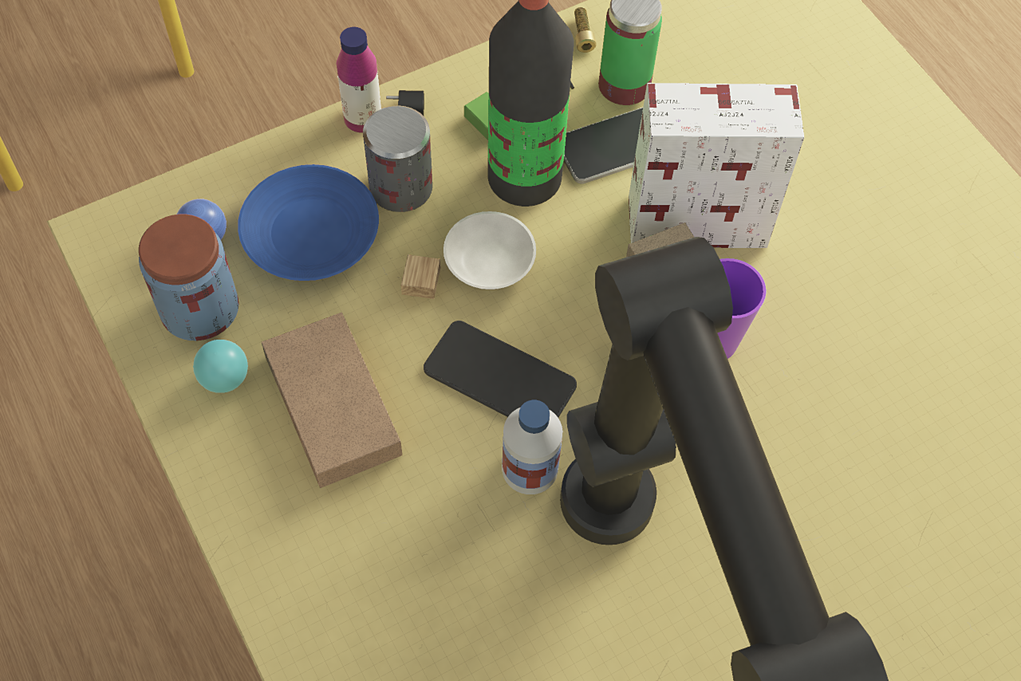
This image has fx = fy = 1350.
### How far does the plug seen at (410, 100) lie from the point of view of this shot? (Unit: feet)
5

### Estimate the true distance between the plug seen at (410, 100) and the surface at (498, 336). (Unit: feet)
1

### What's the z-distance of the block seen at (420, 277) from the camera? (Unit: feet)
5

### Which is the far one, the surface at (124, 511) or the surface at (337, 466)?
surface at (124, 511)

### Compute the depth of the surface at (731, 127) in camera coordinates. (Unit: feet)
5

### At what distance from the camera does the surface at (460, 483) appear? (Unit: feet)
5

